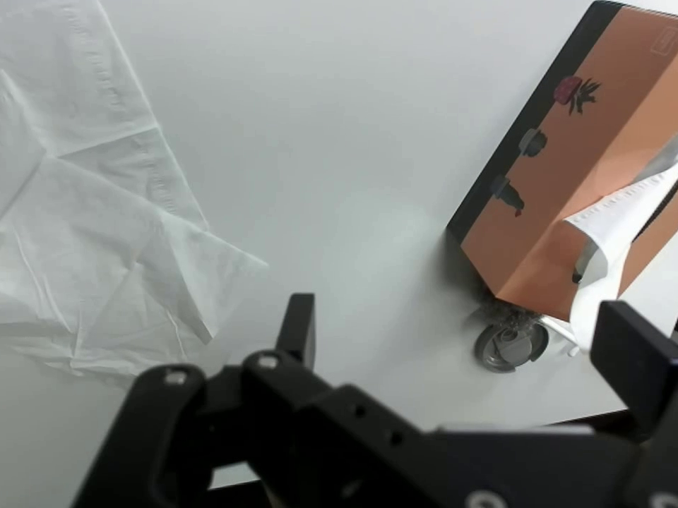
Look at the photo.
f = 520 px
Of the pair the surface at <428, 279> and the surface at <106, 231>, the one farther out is the surface at <428, 279>.
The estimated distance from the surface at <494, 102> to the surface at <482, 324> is 27.0 centimetres.
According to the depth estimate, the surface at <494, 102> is 46.2 centimetres from the camera.
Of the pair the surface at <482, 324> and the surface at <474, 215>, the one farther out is the surface at <482, 324>.
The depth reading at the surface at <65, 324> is 51.1 centimetres.
